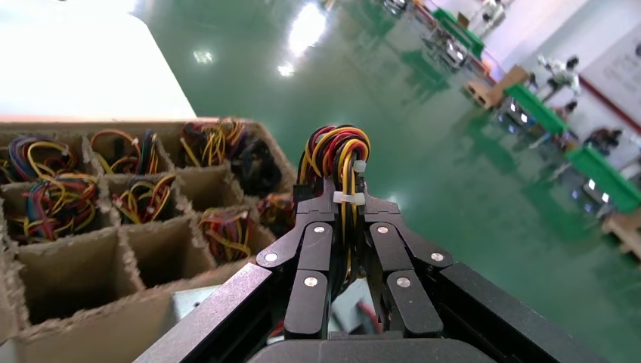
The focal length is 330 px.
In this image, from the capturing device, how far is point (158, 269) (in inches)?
18.72

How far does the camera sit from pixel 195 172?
0.50m

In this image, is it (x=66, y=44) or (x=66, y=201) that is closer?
(x=66, y=201)

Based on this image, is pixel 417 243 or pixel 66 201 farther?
pixel 66 201

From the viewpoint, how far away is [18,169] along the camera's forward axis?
358mm

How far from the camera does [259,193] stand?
567 millimetres

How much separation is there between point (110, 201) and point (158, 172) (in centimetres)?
10.1

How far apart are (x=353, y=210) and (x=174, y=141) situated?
1.524 ft

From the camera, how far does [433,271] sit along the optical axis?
0.10 meters

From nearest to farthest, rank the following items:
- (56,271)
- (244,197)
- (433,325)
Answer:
(433,325) < (56,271) < (244,197)

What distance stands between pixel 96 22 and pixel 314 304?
1.31 m

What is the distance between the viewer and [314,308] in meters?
0.08

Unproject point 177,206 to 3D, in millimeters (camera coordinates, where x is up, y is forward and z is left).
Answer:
(-29, 450, 199)

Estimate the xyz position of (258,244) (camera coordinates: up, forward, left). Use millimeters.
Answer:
(-85, 474, 93)

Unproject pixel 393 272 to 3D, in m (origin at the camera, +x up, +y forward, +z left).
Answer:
(-0.024, 0.091, -0.020)

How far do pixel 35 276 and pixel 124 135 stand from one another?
0.19 m

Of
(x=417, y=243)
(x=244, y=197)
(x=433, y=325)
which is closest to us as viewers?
(x=433, y=325)

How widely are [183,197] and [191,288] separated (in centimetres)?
14.6

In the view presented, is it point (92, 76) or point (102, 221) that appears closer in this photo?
point (102, 221)

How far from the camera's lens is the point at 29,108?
29.12 inches

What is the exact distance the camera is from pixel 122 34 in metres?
1.06

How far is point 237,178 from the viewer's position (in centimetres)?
52.6

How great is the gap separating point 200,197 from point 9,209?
232 millimetres
